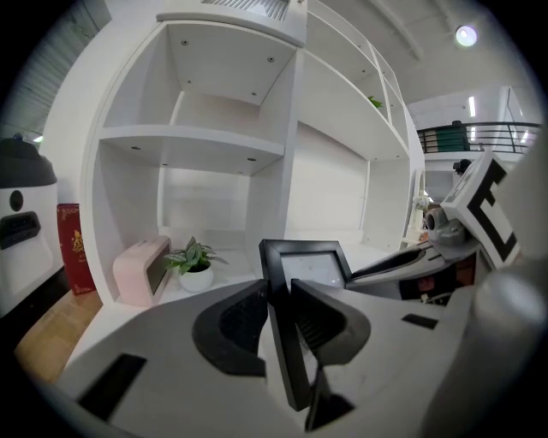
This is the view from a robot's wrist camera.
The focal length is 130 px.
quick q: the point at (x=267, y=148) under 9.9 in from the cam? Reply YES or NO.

YES

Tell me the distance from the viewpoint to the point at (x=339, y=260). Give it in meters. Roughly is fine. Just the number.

0.14

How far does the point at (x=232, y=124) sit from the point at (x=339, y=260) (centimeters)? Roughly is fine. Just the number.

50

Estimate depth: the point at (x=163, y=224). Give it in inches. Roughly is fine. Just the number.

14

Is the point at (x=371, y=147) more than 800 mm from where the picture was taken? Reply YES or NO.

NO

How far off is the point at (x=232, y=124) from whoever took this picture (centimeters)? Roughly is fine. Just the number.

38

